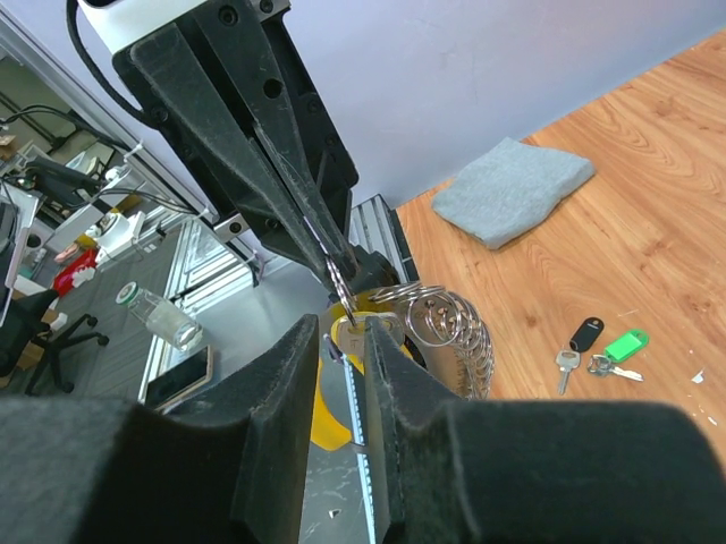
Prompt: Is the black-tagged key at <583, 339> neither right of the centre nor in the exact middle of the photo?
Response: no

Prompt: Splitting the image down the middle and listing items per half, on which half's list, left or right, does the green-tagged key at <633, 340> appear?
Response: right

